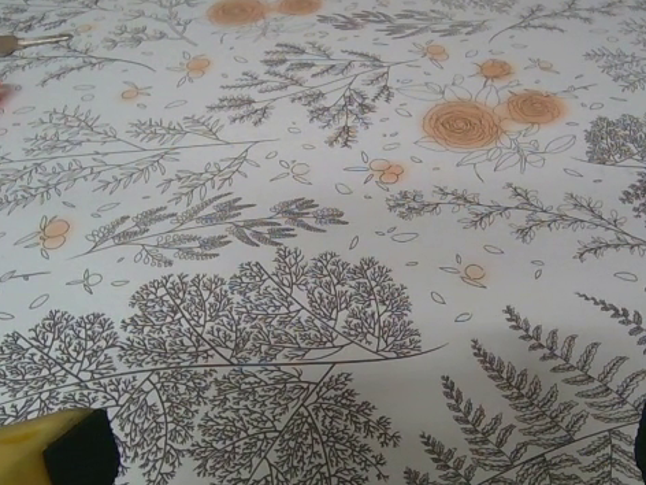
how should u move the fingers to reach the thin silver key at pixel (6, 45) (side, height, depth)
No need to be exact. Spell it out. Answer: left by twenty-two centimetres; up by four centimetres; forward by twenty-seven centimetres
